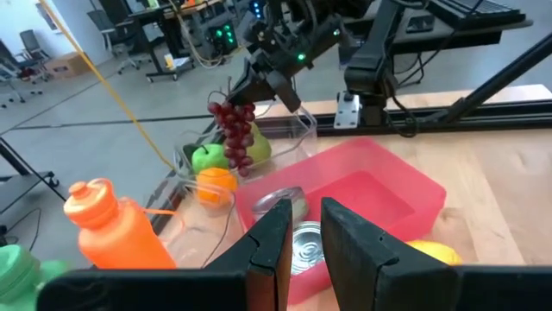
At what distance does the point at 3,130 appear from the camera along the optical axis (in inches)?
150.74

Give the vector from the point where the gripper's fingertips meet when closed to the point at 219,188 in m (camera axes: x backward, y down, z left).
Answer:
(-0.294, 0.024, 0.095)

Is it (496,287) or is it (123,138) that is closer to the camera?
(496,287)

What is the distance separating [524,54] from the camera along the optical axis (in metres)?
0.449

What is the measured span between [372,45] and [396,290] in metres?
0.558

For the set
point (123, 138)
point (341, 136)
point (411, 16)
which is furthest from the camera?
point (123, 138)

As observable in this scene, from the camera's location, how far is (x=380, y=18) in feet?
1.765

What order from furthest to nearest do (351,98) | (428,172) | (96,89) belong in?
1. (96,89)
2. (351,98)
3. (428,172)

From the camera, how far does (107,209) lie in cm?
30.8

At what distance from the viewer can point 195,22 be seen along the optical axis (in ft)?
13.691

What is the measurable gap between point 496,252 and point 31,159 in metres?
3.928

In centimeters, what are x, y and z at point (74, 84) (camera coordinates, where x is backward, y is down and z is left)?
(-494.0, -132.7, 364.0)

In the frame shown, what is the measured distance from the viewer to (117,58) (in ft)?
17.159

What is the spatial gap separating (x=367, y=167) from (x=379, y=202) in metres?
0.084

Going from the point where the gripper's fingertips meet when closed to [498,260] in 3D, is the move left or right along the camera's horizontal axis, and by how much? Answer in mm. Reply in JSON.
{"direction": "right", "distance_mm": 256}

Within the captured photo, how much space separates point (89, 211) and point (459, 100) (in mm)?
606

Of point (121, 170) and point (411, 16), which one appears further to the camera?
point (121, 170)

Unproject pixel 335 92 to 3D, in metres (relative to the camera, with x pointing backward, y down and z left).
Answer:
(-2.638, -0.620, -0.544)

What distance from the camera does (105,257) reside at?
12.37 inches

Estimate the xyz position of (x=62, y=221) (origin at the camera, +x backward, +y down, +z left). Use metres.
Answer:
(-1.994, 0.454, 1.556)

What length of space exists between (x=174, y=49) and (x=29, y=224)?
121.11 inches

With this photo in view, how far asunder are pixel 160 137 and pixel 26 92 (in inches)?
164.63

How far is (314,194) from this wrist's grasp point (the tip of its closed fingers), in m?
0.387

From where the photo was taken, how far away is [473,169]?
456 mm

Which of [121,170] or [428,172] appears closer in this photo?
[428,172]

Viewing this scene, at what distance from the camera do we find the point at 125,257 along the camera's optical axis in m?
0.324

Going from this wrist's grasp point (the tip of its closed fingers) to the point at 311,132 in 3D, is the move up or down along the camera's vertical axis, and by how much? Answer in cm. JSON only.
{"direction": "up", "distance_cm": 6.6}
